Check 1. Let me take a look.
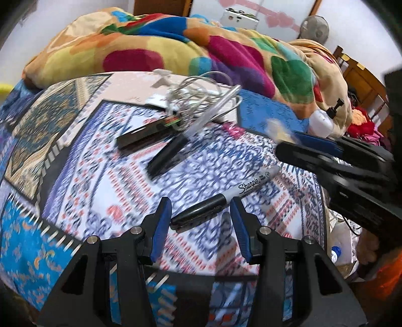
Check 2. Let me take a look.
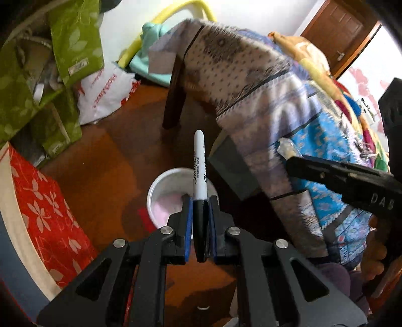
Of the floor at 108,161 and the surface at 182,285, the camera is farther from the floor at 108,161.
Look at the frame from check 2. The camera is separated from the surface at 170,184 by 46 centimeters.
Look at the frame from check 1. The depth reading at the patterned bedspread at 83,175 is 12 centimeters.
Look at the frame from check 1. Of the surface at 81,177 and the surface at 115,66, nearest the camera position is the surface at 81,177.
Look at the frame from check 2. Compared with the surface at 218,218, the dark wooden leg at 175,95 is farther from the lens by 39 centimeters.
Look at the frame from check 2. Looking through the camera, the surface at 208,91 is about 33 centimeters away.
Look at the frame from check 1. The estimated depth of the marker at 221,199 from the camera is 13 centimeters.
